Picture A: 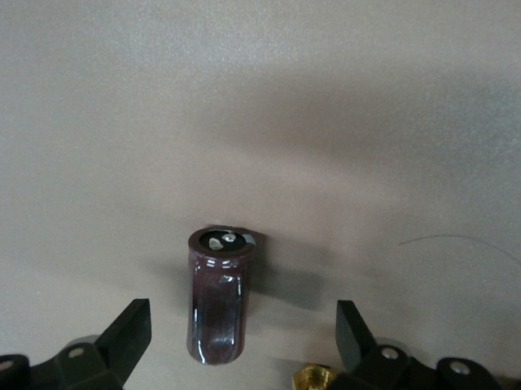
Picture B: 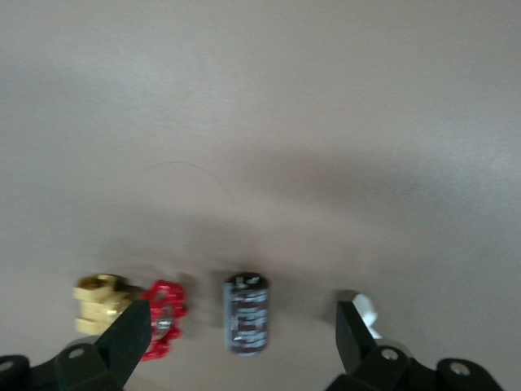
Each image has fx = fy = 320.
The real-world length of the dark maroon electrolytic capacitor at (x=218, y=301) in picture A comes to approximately 66 millimetres.
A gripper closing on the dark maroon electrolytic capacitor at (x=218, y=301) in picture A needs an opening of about 25 millimetres.
